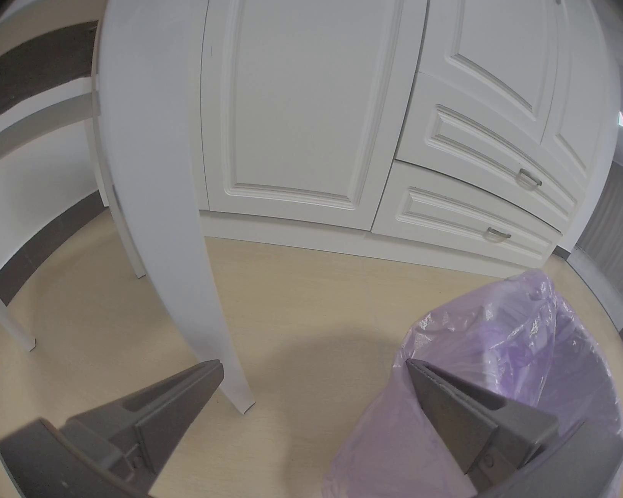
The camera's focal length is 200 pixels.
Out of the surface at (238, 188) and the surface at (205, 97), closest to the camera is the surface at (205, 97).
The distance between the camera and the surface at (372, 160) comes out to 38.4 cm.
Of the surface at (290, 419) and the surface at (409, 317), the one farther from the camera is the surface at (409, 317).
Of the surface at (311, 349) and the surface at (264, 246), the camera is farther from the surface at (264, 246).
